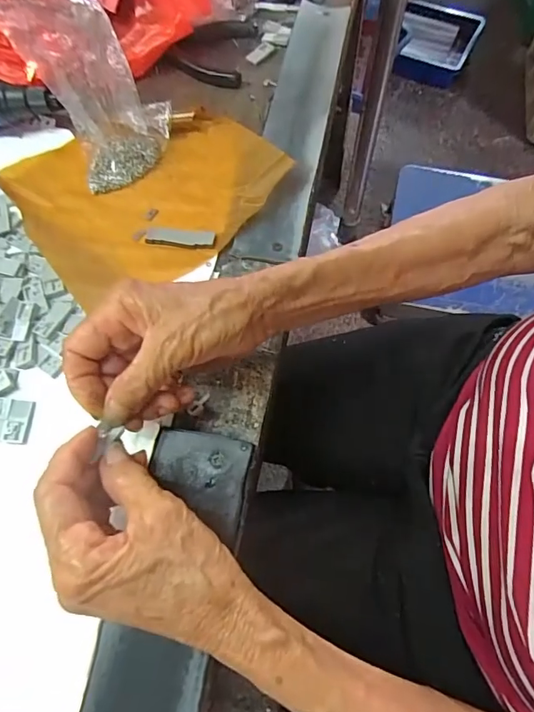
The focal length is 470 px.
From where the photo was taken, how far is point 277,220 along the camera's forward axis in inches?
14.52

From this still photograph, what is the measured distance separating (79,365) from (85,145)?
24.0cm

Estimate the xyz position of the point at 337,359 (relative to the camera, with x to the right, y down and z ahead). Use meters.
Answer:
(0.073, 0.004, 0.481)

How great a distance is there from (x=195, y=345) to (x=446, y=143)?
57.46 inches

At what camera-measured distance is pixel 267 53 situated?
0.479m

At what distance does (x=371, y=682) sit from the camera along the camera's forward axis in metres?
0.211

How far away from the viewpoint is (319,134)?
0.412m

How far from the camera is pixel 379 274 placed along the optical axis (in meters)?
0.295

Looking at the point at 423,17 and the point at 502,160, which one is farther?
the point at 423,17

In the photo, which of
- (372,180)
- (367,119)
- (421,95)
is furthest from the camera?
(421,95)

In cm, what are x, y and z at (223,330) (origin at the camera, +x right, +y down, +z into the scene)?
(-2.3, -1.3, 24.8)

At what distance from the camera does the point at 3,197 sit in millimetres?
387

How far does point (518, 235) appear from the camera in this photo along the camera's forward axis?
0.996 ft

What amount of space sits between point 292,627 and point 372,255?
8.24 inches

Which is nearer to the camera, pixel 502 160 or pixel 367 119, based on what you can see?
pixel 367 119

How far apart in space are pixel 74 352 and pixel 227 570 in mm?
139

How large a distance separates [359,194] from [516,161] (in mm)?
689

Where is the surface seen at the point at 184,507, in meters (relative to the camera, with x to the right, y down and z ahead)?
(-0.038, 0.070, 0.215)

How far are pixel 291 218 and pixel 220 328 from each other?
158mm

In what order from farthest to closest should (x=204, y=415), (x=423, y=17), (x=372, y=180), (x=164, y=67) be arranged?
(x=423, y=17), (x=372, y=180), (x=164, y=67), (x=204, y=415)

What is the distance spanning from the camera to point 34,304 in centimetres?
33.2

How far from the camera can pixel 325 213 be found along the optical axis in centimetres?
118.5
